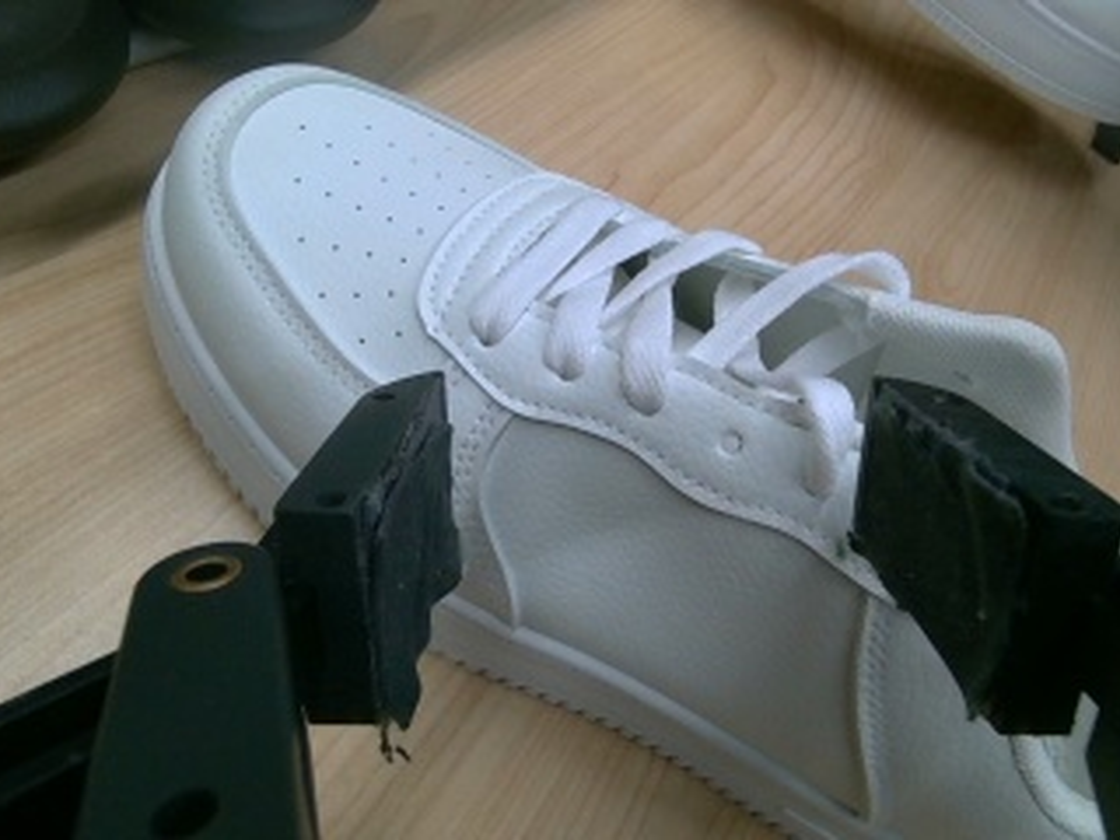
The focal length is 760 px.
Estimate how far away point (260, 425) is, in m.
0.16
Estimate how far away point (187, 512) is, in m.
0.17
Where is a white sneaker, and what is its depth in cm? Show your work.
Pixel: (372, 250)
Opposite edges: (562, 701), (717, 235)
Size in the image = sqrt((717 - 562)^2 + (701 - 235)^2) = 491 px
Actual size ≈ 10.7 cm
Depth = focal length * actual size / size in the image = 760 * 10.7 / 491 = 16.6 cm
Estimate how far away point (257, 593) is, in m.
0.07
